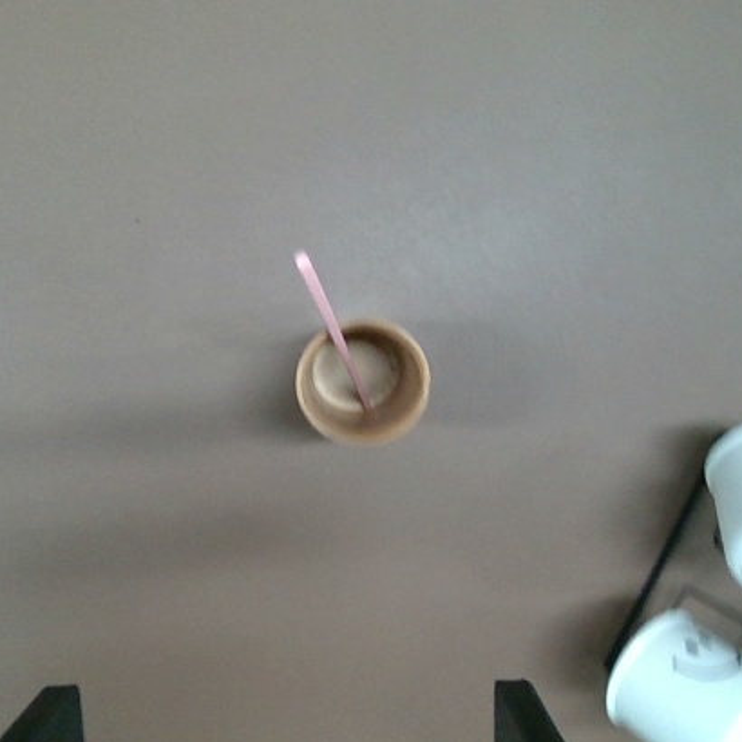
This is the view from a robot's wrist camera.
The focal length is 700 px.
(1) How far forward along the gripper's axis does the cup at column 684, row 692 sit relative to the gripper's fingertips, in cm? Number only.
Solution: 28.0
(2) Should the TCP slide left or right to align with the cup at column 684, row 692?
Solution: right
